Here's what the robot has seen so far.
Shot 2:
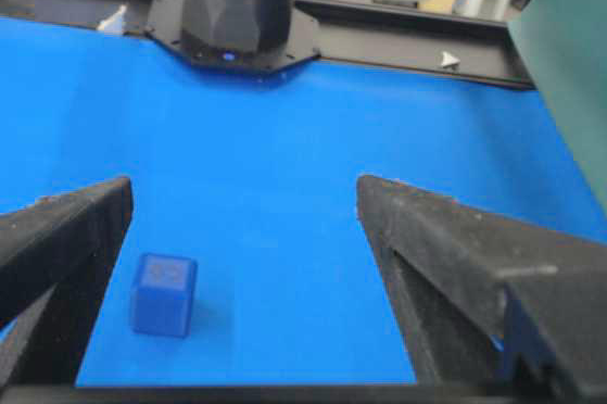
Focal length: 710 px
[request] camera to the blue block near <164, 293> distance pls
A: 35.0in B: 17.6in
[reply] B
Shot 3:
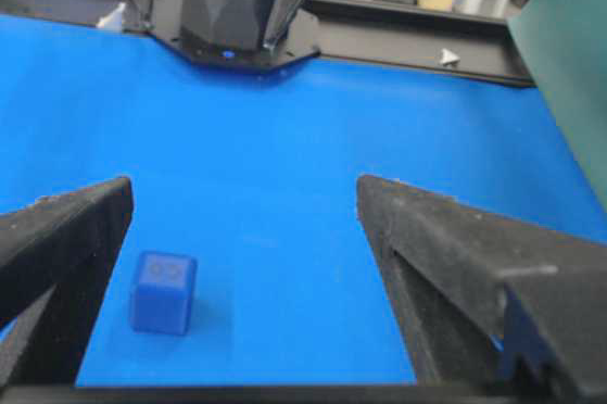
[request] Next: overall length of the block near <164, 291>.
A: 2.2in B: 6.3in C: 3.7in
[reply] A
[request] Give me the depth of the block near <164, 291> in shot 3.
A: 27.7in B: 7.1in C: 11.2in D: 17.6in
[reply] D
